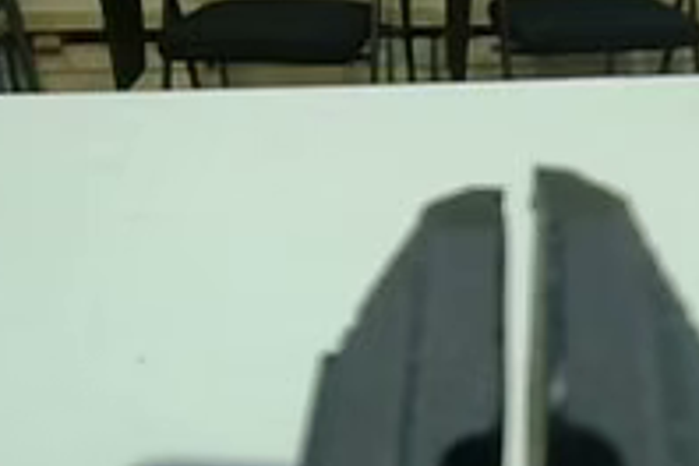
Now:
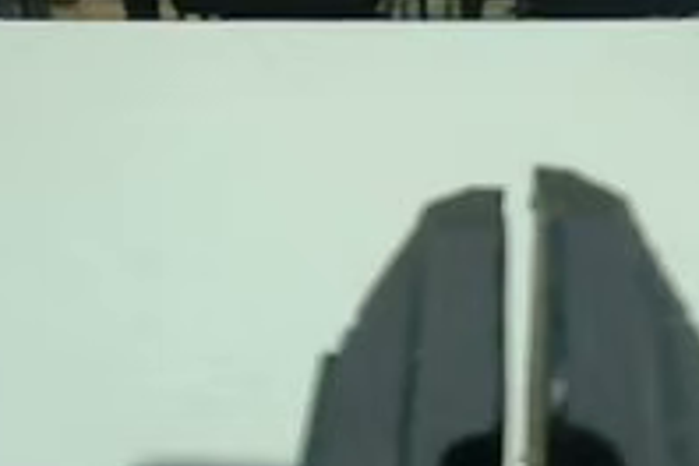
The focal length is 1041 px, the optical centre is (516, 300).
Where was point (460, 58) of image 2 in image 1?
[446, 122]
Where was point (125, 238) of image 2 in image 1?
[110, 328]
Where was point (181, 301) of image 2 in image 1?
[167, 397]
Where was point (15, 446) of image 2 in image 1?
out of view
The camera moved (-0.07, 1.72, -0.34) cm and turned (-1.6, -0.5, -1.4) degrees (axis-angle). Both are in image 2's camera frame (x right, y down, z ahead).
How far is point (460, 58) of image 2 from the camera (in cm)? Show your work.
In image 1: (446, 122)
Lens distortion: small
Corrected for the turn = (446, 122) rotated by (1.6, 0.5, 1.4) degrees = (460, 90)
Parallax in y = 90 - 58 = 32 px
Pixels from centre = 90 - 300 = -210 px
Depth = (focal length × move down - pixels from centre × move ahead) / parallax = (1041 × 1.72 - (-210) × (-0.34)) / 32 = (1790.52 - 71.4) / 32 = 1719.12 / 32 = 53.7 cm
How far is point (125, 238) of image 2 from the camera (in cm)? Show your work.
In image 1: (110, 328)
Lens distortion: small
Corrected for the turn = (110, 328) rotated by (1.6, 0.5, 1.4) degrees = (120, 289)
Parallax in y = 289 - 238 = 51 px
Pixels from centre = 289 - 300 = -11 px
Depth = (focal length × move down - pixels from centre × move ahead) / parallax = (1041 × 1.72 - (-11) × (-0.34)) / 51 = (1790.52 - 3.74) / 51 = 1786.78 / 51 = 35.0 cm
